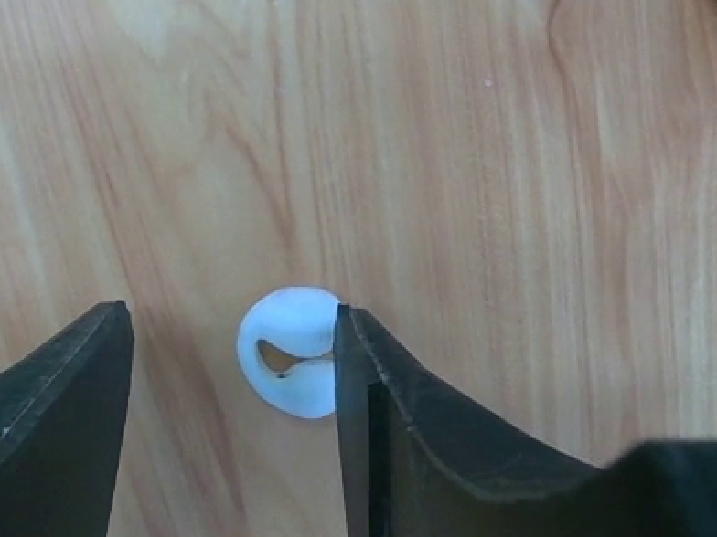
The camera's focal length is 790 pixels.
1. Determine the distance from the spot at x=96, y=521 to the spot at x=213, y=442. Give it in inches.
2.2in
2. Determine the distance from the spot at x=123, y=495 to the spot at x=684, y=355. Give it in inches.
5.1in
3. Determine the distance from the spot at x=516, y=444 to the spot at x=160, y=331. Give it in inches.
3.8in
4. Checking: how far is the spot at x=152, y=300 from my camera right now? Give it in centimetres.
16.1cm
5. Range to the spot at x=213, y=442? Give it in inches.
6.7in
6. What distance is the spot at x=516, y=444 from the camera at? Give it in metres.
0.085m
